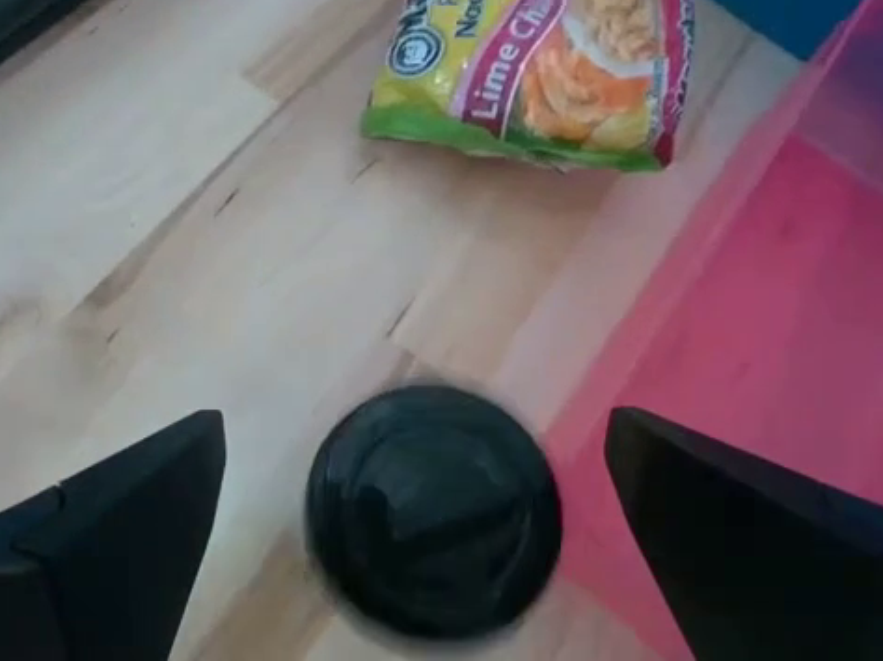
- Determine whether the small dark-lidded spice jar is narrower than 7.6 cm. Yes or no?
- Yes.
